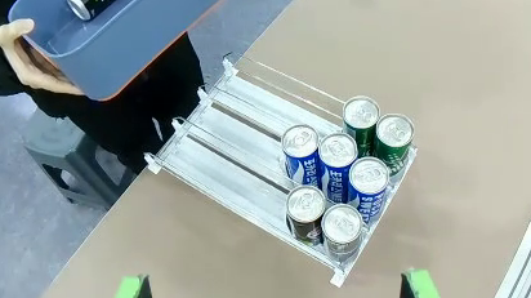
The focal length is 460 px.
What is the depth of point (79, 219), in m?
1.733
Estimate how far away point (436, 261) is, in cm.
65.3
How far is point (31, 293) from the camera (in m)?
1.586
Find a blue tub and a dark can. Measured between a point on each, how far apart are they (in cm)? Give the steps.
Blue tub: at (102, 53), depth ≈ 52.8 cm
Dark can: at (306, 199), depth ≈ 59.3 cm
Difference in the image plane ≈ 30.8 cm
Depth difference = 59.3 − 52.8 = 6.5 cm
Total distance = √(difference in the image plane² + depth difference²) = √(30.8² + 6.5²) = 31.5 cm
